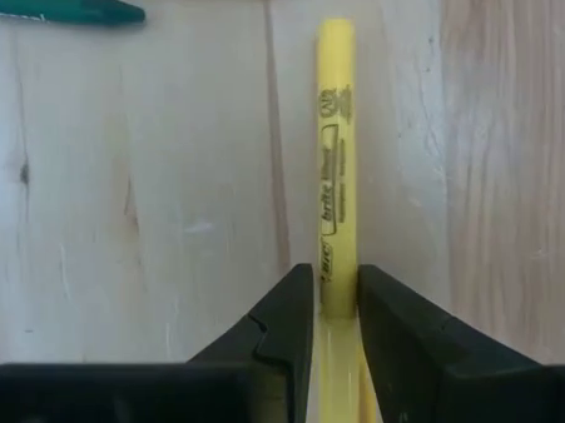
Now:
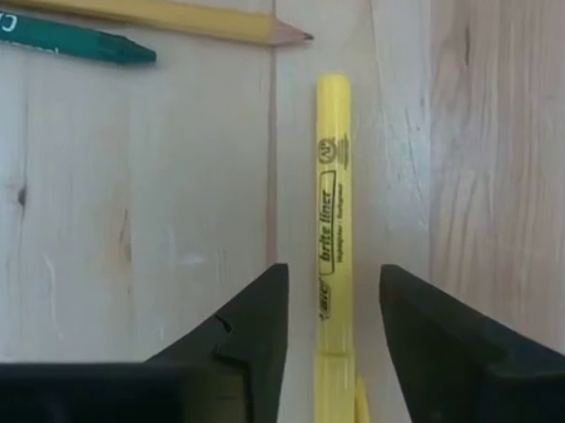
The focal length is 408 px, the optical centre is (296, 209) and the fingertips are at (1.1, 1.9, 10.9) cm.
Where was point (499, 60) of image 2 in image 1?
out of view
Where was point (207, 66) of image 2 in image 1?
[198, 21]
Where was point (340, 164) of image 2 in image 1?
[342, 117]
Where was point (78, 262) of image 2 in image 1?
[86, 238]
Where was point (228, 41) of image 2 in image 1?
out of view
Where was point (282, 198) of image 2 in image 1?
[287, 153]
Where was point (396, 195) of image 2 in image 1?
[408, 143]
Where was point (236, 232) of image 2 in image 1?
[240, 194]
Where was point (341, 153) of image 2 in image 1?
[343, 105]
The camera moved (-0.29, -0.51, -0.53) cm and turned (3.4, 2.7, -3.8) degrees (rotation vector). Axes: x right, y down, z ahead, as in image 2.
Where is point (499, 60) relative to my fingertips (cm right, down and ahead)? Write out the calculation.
Same point in image 1: out of view, so can't triangulate
Depth ~ 11.2 cm
Right of the camera = (x - centre x) * depth / focal length = (499 - 296) * 11.2 / 408 = 5.6 cm
Down from the camera = (y - centre y) * depth / focal length = (60 - 209) * 11.2 / 408 = -4.1 cm
From the fingertips = (right, down, depth) - fingertips = (5.6, -4.1, 11.2) - (1.1, 1.9, 10.9) = (4.5, -6.0, 0.3) cm
Between the fingers? no
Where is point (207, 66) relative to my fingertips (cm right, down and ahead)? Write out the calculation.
Same point in image 1: (198, 21)
Lens distortion: small
Corrected for the turn = (198, 21) rotated by (-3.4, -2.7, 3.8) degrees = (192, 41)
Shift in y = 41 - 66 = -25 px
Pixels from centre = 41 - 209 = -168 px
Depth = (focal length * move down - pixels from centre * move ahead) / shift = (408 * (-0.51) - (-168) * (-0.53)) / (-25) = (-208.08 - 89.04) / (-25) = -297.12 / (-25) = 11.9 cm
Right of the camera = (x - centre x) * depth / focal length = (207 - 296) * 11.9 / 408 = -2.6 cm
Down from the camera = (y - centre y) * depth / focal length = (66 - 209) * 11.9 / 408 = -4.2 cm
From the fingertips = (right, down, depth) - fingertips = (-2.6, -4.2, 11.9) - (1.1, 1.9, 10.9) = (-3.7, -6.1, 1.0) cm
Between the fingers? no
